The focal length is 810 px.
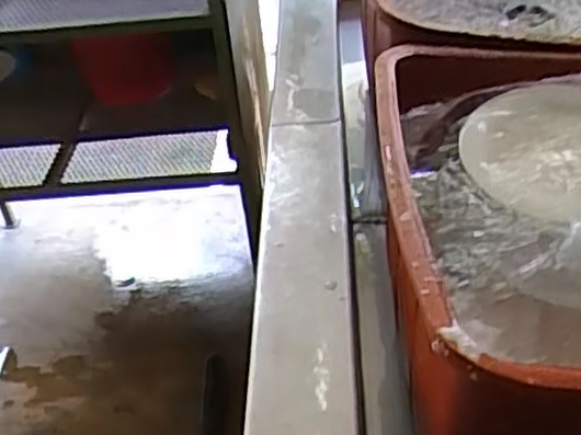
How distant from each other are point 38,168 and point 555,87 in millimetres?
1108

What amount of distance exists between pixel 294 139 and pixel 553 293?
0.485 meters

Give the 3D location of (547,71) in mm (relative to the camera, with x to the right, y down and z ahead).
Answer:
(306, -173, 960)

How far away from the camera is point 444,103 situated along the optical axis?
93.9cm

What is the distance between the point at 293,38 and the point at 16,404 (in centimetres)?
100.5

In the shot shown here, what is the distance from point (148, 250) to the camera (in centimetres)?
213.7

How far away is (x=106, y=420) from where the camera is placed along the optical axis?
170.9 centimetres

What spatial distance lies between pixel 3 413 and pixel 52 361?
0.505 feet

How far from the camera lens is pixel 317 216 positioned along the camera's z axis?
0.959 meters

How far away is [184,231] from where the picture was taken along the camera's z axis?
2.154 meters

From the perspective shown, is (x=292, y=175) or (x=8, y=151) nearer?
(x=292, y=175)

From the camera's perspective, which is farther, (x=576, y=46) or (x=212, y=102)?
(x=212, y=102)

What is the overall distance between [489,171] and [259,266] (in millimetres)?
278

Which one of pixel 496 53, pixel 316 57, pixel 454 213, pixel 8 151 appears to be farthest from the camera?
pixel 8 151

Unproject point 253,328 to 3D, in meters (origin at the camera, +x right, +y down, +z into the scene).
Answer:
(-0.039, 0.117, 0.853)

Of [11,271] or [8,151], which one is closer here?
[8,151]

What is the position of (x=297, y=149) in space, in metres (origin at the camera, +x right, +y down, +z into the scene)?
(0.010, -0.090, 1.080)

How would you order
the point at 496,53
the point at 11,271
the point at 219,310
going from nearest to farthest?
the point at 496,53 < the point at 219,310 < the point at 11,271

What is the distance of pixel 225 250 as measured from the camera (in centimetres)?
205.0

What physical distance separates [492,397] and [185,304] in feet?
4.325

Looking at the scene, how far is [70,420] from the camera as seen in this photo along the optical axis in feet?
5.654

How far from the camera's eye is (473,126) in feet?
2.996

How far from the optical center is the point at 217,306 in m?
1.893
